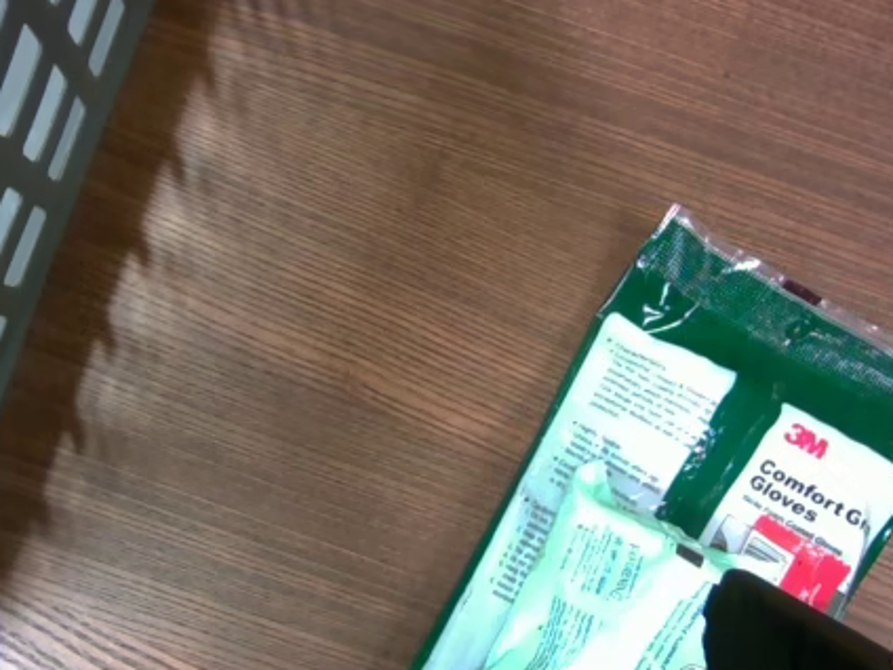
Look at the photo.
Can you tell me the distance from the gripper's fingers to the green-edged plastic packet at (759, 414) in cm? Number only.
22.0
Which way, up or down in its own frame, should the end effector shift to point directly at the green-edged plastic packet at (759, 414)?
down
